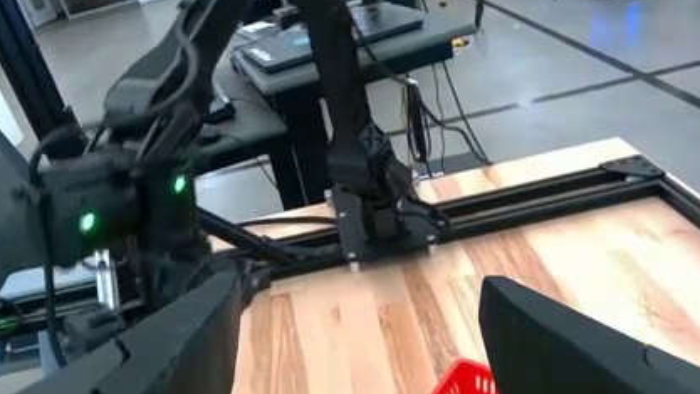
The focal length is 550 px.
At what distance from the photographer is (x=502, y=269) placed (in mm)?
692

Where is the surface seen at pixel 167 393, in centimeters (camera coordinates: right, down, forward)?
(-2.3, 2.4, 6.6)

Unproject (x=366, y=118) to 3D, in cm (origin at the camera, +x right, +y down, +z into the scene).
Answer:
(1.9, -9.5, 66.5)

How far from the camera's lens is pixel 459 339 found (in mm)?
605

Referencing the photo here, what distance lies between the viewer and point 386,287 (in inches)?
27.62

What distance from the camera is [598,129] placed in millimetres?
2752

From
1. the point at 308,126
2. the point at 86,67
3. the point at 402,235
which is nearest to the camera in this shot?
the point at 402,235

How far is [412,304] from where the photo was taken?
665mm

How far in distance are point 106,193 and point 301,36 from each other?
0.971 meters

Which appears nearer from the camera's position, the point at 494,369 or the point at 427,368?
the point at 494,369

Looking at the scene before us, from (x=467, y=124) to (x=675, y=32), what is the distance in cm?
170.9

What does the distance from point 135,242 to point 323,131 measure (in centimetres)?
70.6

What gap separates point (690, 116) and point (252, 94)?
7.713ft

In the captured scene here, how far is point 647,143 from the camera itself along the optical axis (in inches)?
101.04

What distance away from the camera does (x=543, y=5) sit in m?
4.812

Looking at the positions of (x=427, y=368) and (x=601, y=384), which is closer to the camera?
(x=601, y=384)

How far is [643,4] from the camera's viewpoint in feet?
14.099

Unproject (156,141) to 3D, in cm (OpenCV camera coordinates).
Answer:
(-14.7, -4.2, 40.7)

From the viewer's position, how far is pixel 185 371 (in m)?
0.072

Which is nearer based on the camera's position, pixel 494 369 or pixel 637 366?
pixel 637 366

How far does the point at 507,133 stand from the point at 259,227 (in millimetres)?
2279

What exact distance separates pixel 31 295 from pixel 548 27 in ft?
13.858

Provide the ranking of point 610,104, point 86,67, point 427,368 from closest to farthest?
1. point 427,368
2. point 610,104
3. point 86,67
